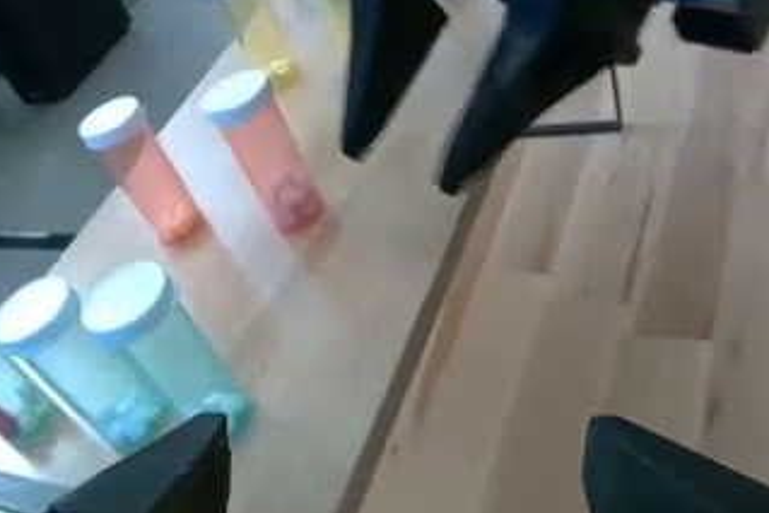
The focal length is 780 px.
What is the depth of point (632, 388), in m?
0.379
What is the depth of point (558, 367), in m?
0.404
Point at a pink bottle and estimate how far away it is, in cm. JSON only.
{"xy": [242, 109], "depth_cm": 27.8}
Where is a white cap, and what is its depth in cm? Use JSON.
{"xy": [131, 299], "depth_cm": 22.6}
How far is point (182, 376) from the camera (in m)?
0.241
